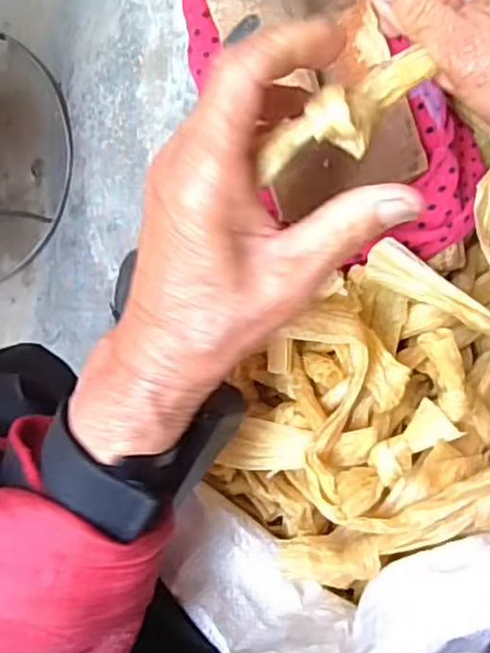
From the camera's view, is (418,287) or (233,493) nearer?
(418,287)

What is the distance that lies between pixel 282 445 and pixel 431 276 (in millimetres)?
120

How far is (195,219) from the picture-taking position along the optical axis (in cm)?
23.0

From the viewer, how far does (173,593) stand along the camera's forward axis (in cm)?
37.9

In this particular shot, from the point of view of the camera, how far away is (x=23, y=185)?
875 millimetres

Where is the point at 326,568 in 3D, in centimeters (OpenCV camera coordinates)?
(4.2, 12.1, 35.4)

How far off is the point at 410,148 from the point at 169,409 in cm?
17.5

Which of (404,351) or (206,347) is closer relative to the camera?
(206,347)

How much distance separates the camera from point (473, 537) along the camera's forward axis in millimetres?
338

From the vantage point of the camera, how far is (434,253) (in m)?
0.343

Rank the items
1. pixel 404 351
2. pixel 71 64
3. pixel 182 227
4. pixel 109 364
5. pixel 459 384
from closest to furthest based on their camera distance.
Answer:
1. pixel 182 227
2. pixel 109 364
3. pixel 459 384
4. pixel 404 351
5. pixel 71 64

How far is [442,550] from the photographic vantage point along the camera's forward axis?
34.3cm

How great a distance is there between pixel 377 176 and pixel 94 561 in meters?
0.214

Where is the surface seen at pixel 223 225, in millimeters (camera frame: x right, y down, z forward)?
(-7, -34, 230)

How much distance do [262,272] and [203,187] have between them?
37mm

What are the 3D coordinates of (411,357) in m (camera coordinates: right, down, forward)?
(0.091, 0.016, 0.372)

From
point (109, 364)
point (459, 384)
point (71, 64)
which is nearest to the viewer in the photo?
point (109, 364)

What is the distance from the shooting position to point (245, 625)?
376mm

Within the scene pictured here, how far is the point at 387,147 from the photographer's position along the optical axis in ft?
1.090

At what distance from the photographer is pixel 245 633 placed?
0.374 metres

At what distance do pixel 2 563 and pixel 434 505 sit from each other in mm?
193

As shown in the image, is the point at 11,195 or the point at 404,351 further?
the point at 11,195

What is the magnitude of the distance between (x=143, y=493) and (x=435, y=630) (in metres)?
0.156
